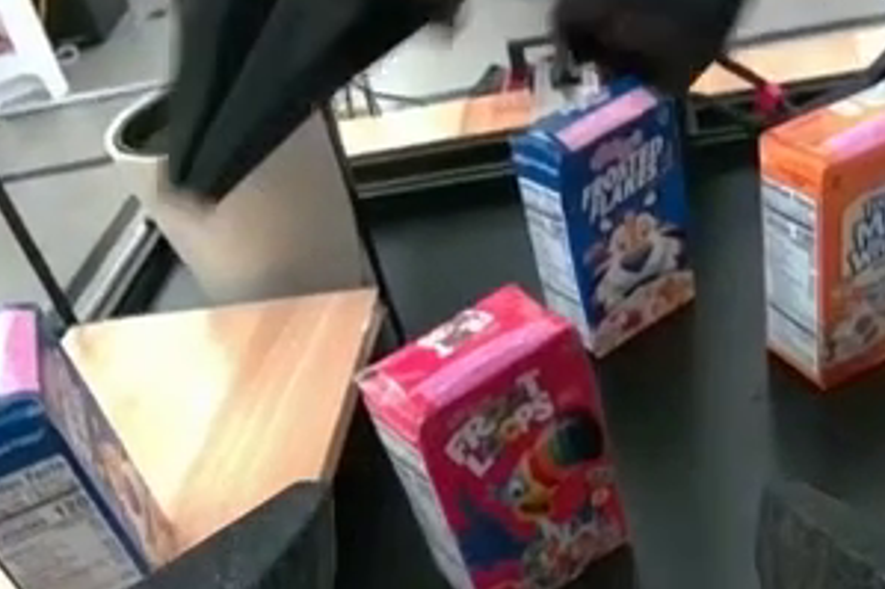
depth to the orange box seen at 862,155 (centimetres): 38.5
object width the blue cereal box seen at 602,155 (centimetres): 8.2
